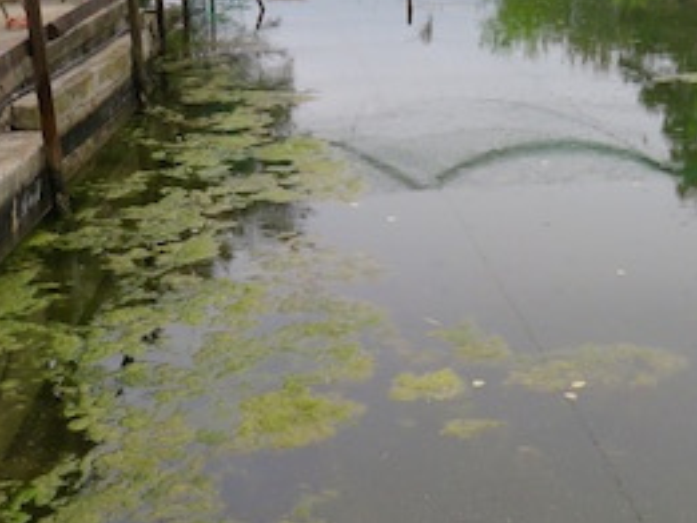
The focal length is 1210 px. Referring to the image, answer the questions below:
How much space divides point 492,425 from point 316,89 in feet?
19.9

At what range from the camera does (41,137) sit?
6.50m

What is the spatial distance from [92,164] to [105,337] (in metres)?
2.88

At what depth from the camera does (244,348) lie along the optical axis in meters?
4.84

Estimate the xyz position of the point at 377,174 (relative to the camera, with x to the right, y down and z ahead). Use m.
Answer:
(0.18, -0.53, 7.28)

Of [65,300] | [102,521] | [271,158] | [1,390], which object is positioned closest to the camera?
[102,521]

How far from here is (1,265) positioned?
5.76 metres

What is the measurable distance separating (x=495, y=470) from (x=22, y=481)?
1.47 metres

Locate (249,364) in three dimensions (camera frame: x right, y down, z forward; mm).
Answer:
(-370, 385, 4694)

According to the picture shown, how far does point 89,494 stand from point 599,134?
5.26 metres

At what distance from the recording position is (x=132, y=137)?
27.7 ft

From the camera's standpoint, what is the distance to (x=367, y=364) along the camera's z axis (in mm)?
4663

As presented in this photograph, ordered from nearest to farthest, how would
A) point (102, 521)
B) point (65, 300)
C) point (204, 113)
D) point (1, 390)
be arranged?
1. point (102, 521)
2. point (1, 390)
3. point (65, 300)
4. point (204, 113)

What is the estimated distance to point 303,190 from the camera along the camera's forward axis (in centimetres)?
694

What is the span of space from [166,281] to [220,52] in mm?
6684

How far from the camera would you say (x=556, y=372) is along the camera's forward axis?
4.51 metres

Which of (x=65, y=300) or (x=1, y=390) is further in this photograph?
(x=65, y=300)

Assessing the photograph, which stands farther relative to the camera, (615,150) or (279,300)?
(615,150)

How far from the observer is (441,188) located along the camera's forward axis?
702cm

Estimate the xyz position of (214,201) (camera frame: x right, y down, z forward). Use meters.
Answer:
(-0.74, -0.34, 6.79)

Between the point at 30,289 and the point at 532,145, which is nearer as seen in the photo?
the point at 30,289

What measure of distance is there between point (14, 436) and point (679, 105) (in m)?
6.38

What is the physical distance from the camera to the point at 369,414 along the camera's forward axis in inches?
167
